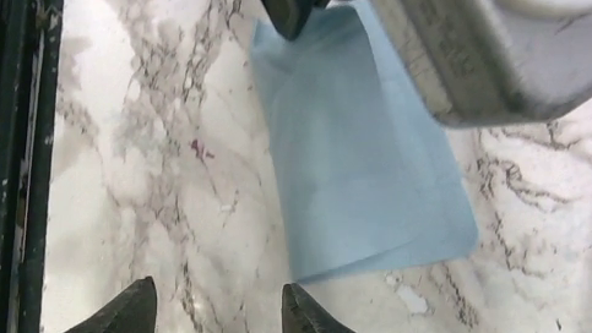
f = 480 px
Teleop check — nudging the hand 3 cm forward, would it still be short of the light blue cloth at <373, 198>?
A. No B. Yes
B
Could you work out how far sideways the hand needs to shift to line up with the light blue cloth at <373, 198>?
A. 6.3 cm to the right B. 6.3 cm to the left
A
